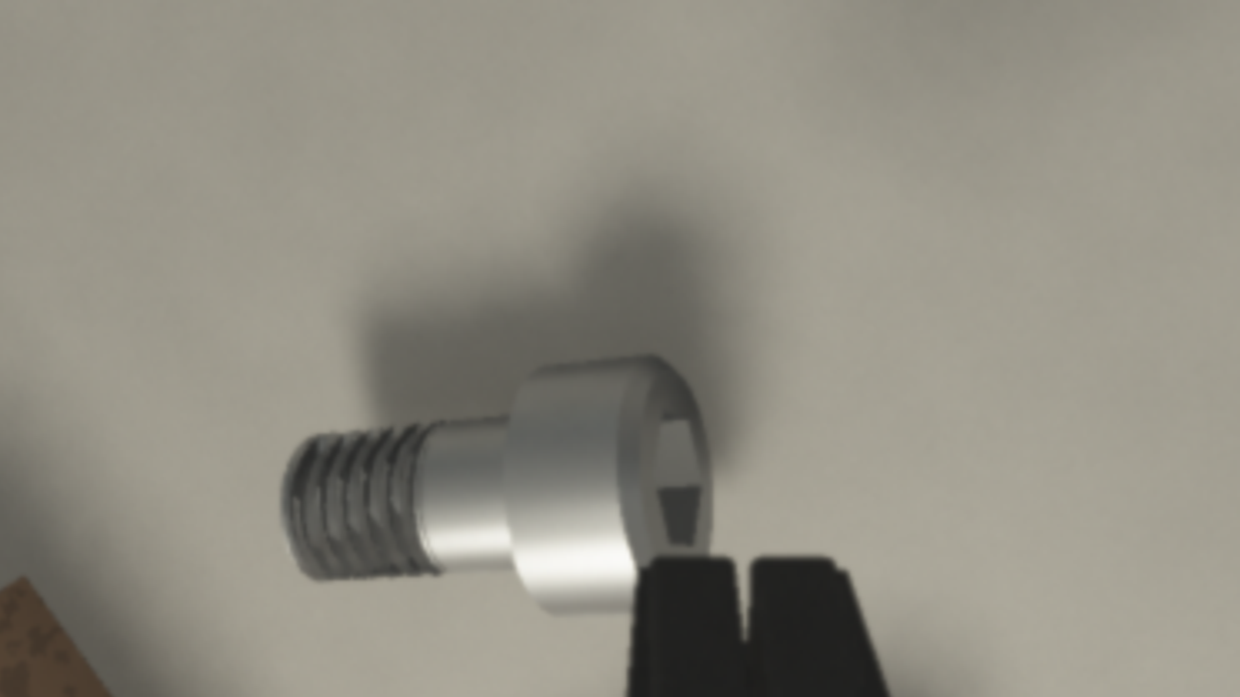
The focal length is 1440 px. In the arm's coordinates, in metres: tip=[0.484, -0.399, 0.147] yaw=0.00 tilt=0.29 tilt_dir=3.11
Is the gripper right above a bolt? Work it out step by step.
Bolt: pixel (518, 488)
Going straight down, the gripper lands at: (836, 386)
Error right in the picture ≈ -0.032 m
Error up in the picture ≈ -0.005 m
Picture right, in the arm's axes = (cos(yaw), sin(yaw)) = (cos(0.00), sin(0.00)) = (1.000, 0.000)
Picture up, in the arm's axes = (-sin(yaw), cos(yaw)) = (0.000, 1.000)
Move = error right · picture right + error up · picture up = -0.032 · (1.000, 0.000) + (-0.005) · (0.000, 1.000) = (-0.032, -0.005) m
Target = tip + move = (0.484, -0.399) + (-0.032, -0.005) = (0.452, -0.404) m
Distance to move = √((-0.032)² + (-0.005)²) = 0.032 m
Lined up (within 0.02 m)? 0.032 ≥ 0.02, so no
